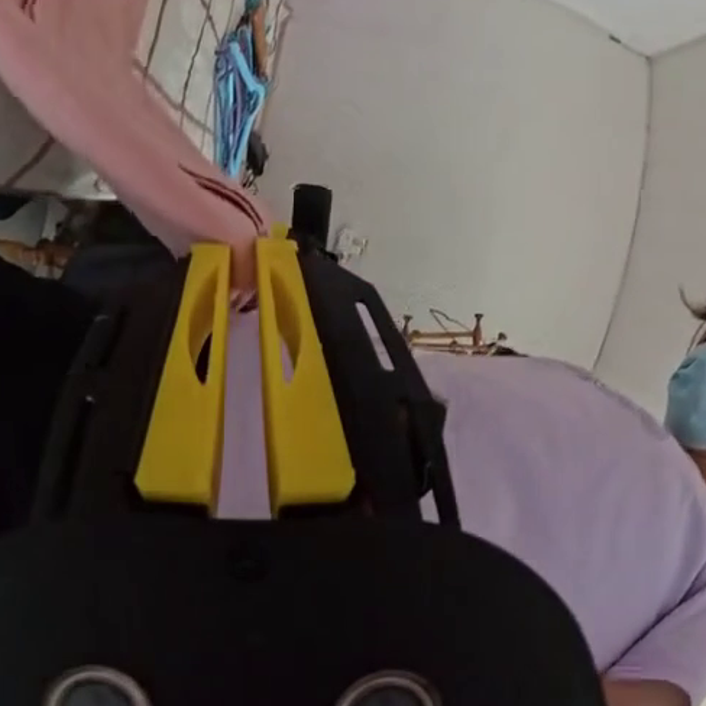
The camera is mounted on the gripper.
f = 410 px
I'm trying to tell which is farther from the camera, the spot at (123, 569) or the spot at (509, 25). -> The spot at (509, 25)
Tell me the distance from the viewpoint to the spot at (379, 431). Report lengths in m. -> 0.08 metres
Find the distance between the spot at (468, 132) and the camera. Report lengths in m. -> 1.82 metres
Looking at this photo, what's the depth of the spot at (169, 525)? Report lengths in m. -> 0.05 metres
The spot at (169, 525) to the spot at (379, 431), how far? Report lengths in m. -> 0.04 metres
